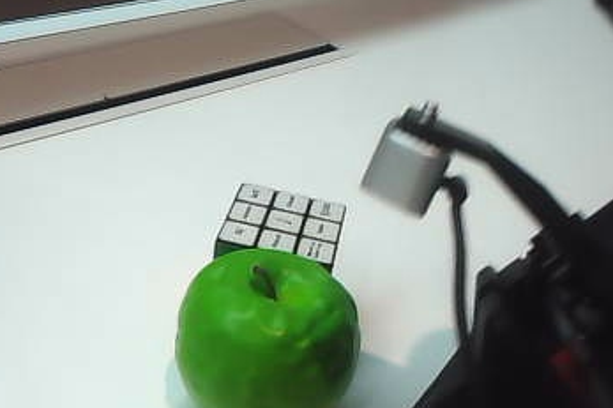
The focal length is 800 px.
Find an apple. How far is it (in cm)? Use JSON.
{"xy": [269, 338], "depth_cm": 31.6}
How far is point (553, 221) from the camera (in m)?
0.250
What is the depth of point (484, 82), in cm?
73.2
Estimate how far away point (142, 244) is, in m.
0.460
